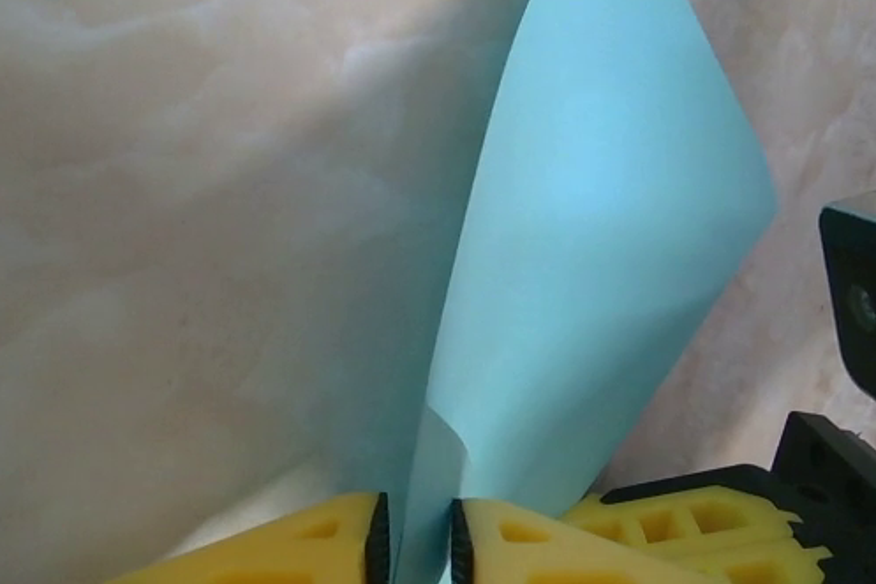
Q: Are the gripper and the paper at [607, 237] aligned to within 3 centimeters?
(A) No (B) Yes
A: A
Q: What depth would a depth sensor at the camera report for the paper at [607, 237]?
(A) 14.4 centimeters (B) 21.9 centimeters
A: A
